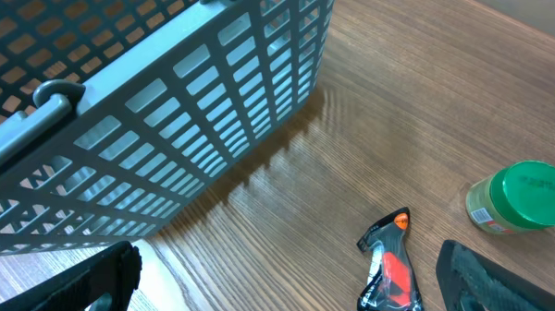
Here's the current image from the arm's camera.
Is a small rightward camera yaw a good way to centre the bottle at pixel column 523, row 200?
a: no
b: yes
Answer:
b
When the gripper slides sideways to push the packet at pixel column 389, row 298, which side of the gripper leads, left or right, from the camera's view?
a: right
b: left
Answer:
a
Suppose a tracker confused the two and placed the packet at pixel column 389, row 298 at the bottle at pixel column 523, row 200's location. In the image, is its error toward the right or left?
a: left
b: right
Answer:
b
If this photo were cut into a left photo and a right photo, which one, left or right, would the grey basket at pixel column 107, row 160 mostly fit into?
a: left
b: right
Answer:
a
